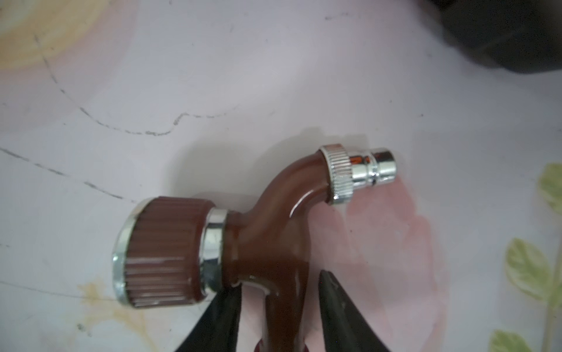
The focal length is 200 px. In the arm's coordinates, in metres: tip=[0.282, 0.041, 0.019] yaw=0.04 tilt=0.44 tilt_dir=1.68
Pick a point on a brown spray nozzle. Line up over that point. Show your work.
Brown spray nozzle: pixel (267, 231)
Going straight down, the gripper lands at: (279, 284)
Offset right in the picture ≈ -0.005 m
Offset up in the picture ≈ 0.029 m
Picture right, in the arm's axes = (cos(yaw), sin(yaw)) = (cos(0.04), sin(0.04)) = (0.999, 0.040)
Picture up, in the arm's axes = (-sin(yaw), cos(yaw)) = (-0.040, 0.999)
Move = offset right · picture right + offset up · picture up = -0.005 · (0.999, 0.040) + 0.029 · (-0.040, 0.999) = (-0.006, 0.029) m
Target = tip + move = (0.282, 0.041) + (-0.006, 0.029) = (0.276, 0.070) m
Length of the move = √((-0.006)² + 0.029²) = 0.030 m
Lined up to begin with (within 0.02 m)? 0.030 ≥ 0.02, so no
